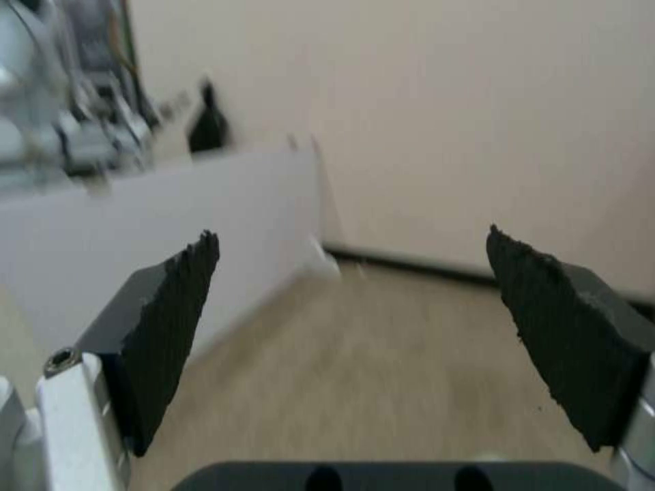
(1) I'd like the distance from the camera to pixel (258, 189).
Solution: Roughly 110.4 cm.
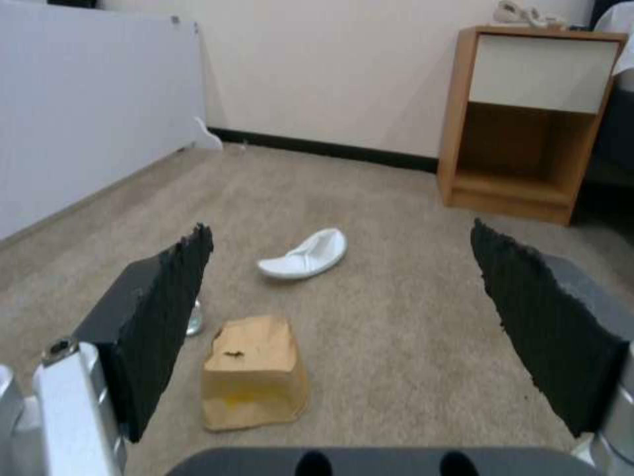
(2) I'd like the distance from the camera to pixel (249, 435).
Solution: Roughly 47.2 cm.
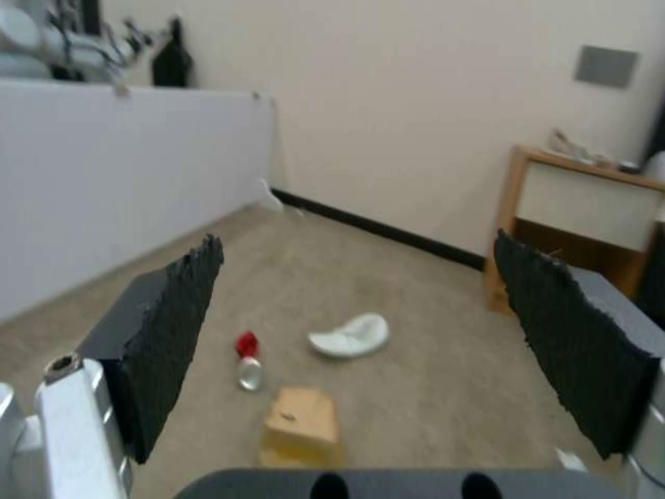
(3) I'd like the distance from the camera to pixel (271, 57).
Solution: Roughly 167.1 cm.
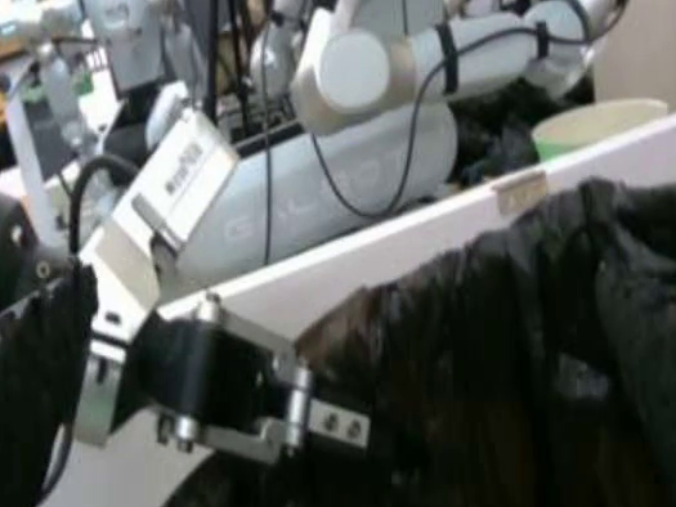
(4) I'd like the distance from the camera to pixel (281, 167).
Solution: Roughly 103.4 cm.
